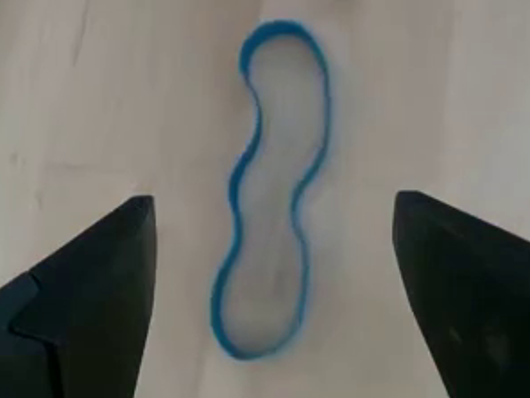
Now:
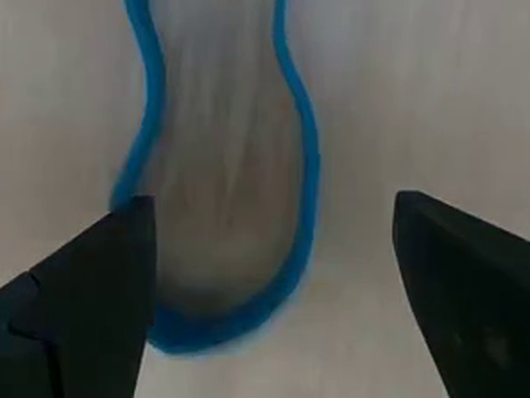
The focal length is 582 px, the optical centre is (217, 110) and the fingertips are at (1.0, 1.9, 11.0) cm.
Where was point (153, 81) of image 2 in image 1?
[237, 233]
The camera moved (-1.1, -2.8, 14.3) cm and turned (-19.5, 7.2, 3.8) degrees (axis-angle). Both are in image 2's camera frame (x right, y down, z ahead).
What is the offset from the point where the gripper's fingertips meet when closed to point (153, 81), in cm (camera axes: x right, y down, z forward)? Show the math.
Match in image 1: (237, 233)
Lens distortion: small
Corrected for the turn = (237, 233) rotated by (19.5, -7.2, -3.8) degrees = (165, 34)
Disparity in y = 34 - 81 = -47 px
Pixels from centre = 34 - 110 = -76 px
Depth = (focal length * move down - pixels from centre * move ahead) / disparity = (582 * (-2.8) - (-76) * 14.3) / (-47) = (-1629.6 - (-1086.8)) / (-47) = -542.8 / (-47) = 11.5 cm
Right of the camera = (x - centre x) * depth / focal length = (153 - 217) * 11.5 / 582 = -1.3 cm
Down from the camera = (y - centre y) * depth / focal length = (81 - 110) * 11.5 / 582 = -0.6 cm
Offset = (right, down, depth) - fingertips = (-1.3, -0.6, 11.5) - (1.0, 1.9, 11.0) = (-2.3, -2.5, 0.5) cm
Is that point where the fingertips would close? no
